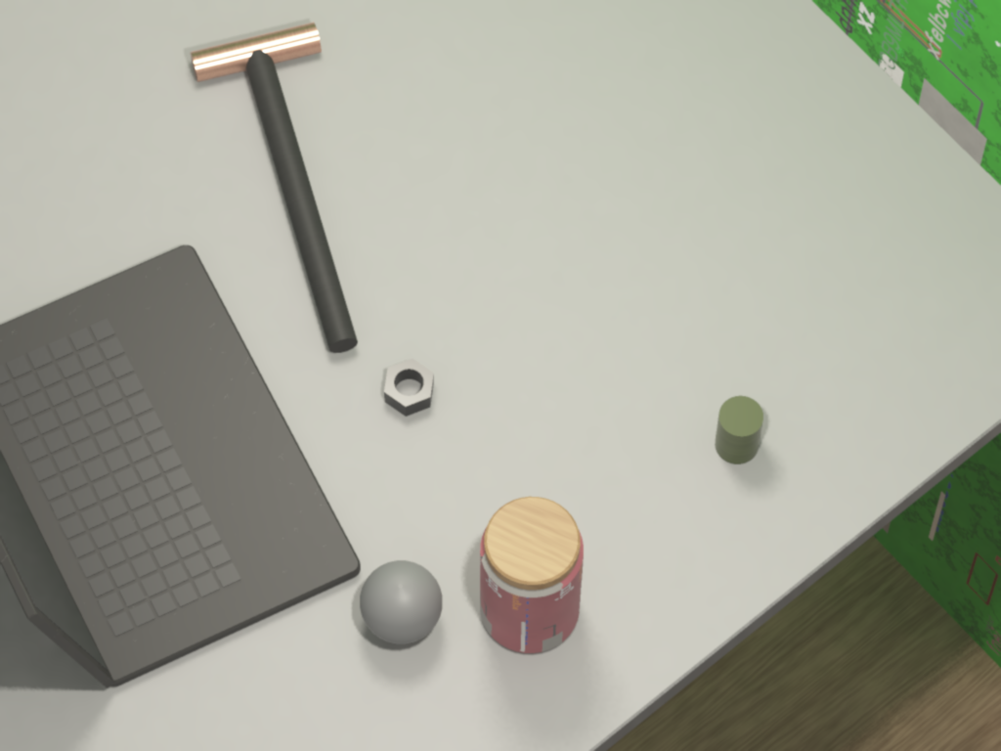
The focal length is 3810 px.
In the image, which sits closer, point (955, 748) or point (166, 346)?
point (166, 346)

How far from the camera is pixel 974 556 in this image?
3.830 meters

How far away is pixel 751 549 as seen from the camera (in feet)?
10.197

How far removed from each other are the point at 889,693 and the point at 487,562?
108.4cm

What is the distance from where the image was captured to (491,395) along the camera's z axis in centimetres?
316.6

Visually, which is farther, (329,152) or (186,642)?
(329,152)

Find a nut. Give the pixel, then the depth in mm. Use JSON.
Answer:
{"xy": [405, 374], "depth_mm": 3161}

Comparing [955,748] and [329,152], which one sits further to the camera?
[955,748]

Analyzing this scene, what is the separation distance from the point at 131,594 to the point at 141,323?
24.4 cm

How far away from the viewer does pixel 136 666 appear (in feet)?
9.997

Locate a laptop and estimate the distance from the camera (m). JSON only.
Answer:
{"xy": [152, 475], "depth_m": 3.118}

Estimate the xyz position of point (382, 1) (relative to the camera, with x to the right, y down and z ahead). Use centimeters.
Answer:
(-10.3, -32.7, 332.9)

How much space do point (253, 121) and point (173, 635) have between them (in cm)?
48.1

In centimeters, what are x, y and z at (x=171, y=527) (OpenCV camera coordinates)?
(-26.8, 12.4, 309.8)

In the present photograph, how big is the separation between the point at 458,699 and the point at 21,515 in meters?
0.379

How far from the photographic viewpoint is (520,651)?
3060mm

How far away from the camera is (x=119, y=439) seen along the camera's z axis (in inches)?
123.34

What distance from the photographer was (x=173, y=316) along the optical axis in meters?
3.182

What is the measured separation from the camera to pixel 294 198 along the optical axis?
3.216 metres
